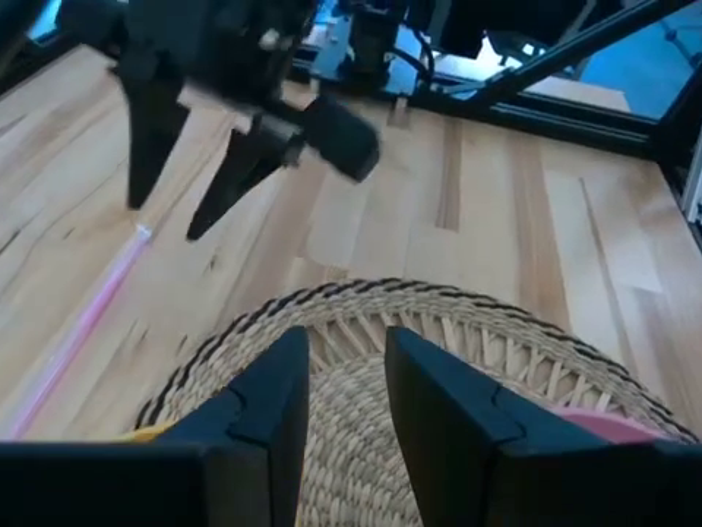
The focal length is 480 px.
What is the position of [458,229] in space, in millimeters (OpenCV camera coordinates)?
(98, -32, 452)

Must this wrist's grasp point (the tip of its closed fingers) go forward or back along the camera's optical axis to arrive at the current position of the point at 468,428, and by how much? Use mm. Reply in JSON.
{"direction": "back", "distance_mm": 44}

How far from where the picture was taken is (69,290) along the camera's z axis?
32.7cm

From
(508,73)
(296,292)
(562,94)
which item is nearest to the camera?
(296,292)

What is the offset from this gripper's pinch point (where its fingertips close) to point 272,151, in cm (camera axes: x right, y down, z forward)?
(-4.3, -8.1, 14.6)

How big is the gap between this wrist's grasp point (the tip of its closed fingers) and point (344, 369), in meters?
0.22

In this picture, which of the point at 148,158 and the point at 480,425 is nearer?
the point at 480,425

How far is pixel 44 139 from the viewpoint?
0.44 metres

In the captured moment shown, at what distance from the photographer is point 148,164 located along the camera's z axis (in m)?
0.29

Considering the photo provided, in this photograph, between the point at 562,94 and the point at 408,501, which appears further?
the point at 562,94

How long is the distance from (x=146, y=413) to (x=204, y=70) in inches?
7.83

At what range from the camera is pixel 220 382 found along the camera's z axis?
299 millimetres

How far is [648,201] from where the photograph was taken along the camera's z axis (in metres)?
0.54

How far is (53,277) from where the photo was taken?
332 millimetres

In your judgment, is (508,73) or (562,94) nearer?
(508,73)

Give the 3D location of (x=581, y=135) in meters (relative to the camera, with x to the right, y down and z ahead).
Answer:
(0.278, -0.155, 0.601)

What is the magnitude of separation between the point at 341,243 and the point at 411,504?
21.3 cm

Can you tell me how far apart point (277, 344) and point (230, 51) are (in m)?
0.18

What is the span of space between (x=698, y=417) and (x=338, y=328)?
0.26 metres

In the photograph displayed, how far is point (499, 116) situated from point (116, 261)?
0.47 metres

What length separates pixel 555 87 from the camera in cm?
68.2

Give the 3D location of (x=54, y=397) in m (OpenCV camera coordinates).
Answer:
(-0.182, 0.083, 0.273)

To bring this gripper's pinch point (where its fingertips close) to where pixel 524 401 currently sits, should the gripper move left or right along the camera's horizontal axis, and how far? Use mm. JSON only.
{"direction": "right", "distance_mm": 25}

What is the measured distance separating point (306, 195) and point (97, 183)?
0.628 ft

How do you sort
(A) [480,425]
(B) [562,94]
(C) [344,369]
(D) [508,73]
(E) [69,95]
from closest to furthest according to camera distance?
(A) [480,425], (C) [344,369], (E) [69,95], (D) [508,73], (B) [562,94]

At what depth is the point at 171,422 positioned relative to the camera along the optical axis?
273 mm

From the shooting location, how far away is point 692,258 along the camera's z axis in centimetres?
48.4
